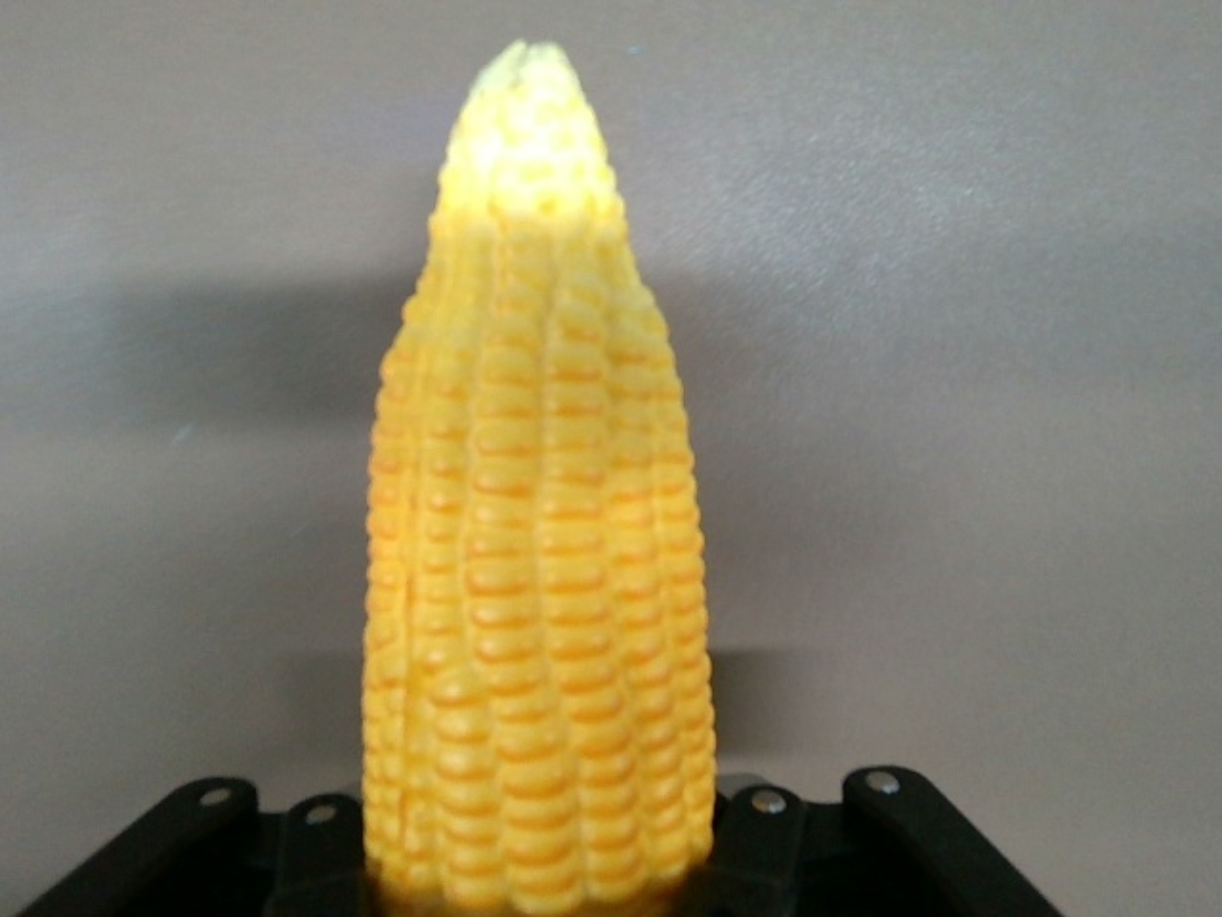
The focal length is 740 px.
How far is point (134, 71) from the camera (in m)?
0.14
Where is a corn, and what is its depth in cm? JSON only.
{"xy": [537, 715], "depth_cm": 9.0}
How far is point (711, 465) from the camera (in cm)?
15.8
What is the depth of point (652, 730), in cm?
9.5
